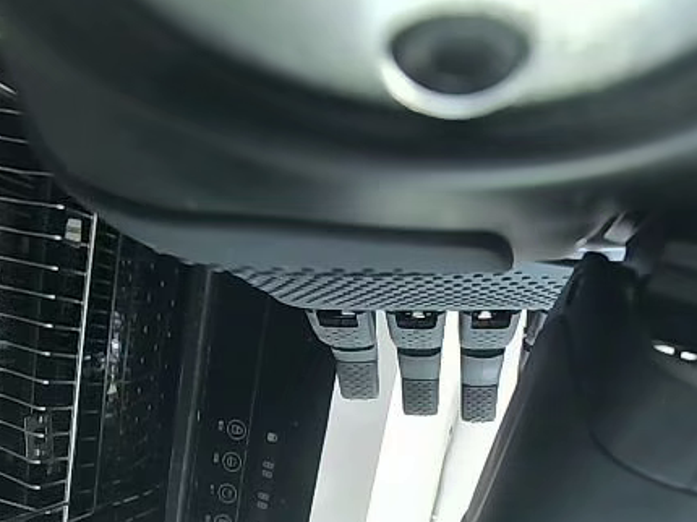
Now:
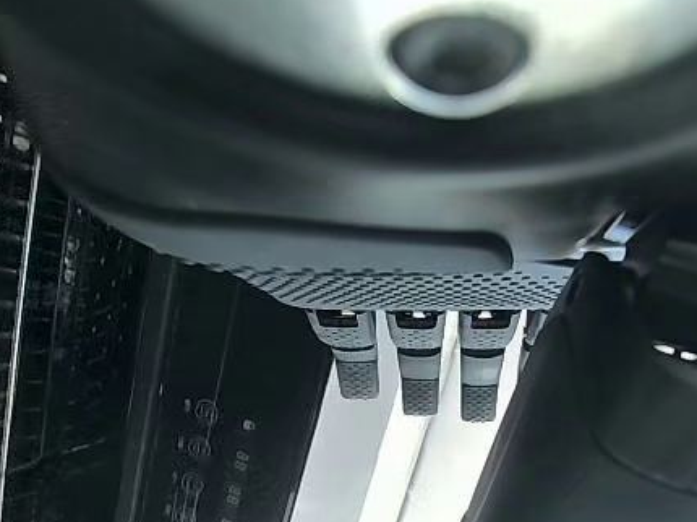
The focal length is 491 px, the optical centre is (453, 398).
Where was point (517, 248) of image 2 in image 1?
on the gripper
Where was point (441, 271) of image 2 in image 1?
on the gripper
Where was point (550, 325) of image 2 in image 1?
on the gripper
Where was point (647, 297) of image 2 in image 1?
on the gripper
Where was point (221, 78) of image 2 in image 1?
on the gripper
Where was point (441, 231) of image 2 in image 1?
on the gripper
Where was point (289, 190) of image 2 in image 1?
on the gripper
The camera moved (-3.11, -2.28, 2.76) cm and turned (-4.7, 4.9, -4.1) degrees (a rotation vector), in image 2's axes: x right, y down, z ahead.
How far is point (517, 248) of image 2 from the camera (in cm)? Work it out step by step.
In image 1: it moves with the camera, so can't triangulate
Estimated depth: about 6.4 cm
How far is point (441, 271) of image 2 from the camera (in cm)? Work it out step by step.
In image 1: it moves with the camera, so can't triangulate
Estimated depth: about 7.6 cm
